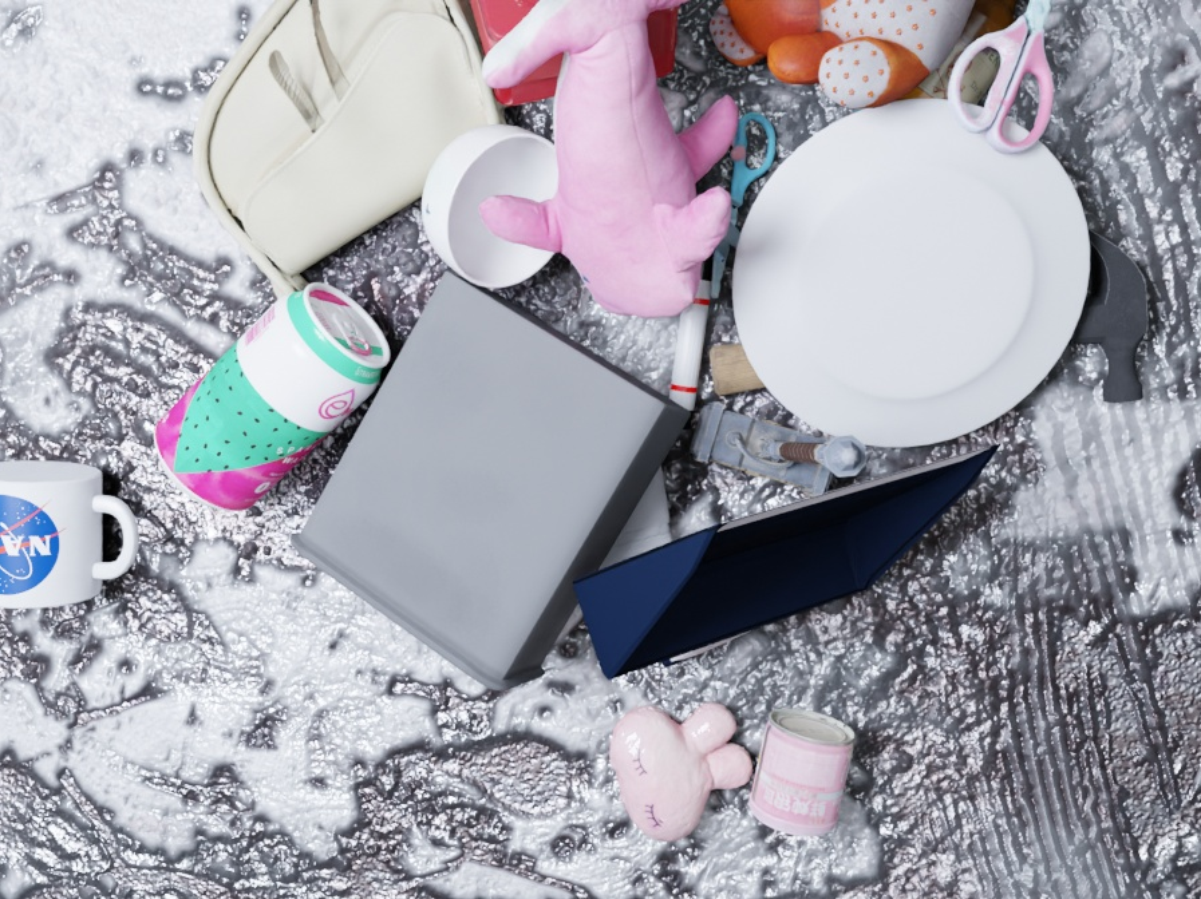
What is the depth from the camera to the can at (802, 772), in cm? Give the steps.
Edges: (815, 711), (785, 833)
Real span across the view ≈ 9.4 cm
Span in pixels = sqrt((815 - 785)^2 + (833 - 711)^2) = 126 px
Focal length ≈ 1230 px
Depth = focal length * real span / span in pixels = 1230 * 9.4 / 126 = 91.8 cm
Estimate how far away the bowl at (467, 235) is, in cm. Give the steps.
Edges: (490, 125), (490, 289)
Real span across the view ≈ 11.0 cm
Span in pixels = 289 - 125 = 164 px
Depth = focal length * real span / span in pixels = 1230 * 11.0 / 164 = 82.5 cm
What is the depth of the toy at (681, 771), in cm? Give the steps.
Edges: (610, 764), (753, 764)
Real span across the view ≈ 10.8 cm
Span in pixels = 753 - 610 = 143 px
Depth = focal length * real span / span in pixels = 1230 * 10.8 / 143 = 92.9 cm
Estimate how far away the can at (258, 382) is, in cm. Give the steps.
Edges: (183, 486), (365, 310)
Real span across the view ≈ 17.7 cm
Span in pixels = sqrt((365 - 183)^2 + (486 - 310)^2) = 253 px
Depth = focal length * real span / span in pixels = 1230 * 17.7 / 253 = 86.1 cm
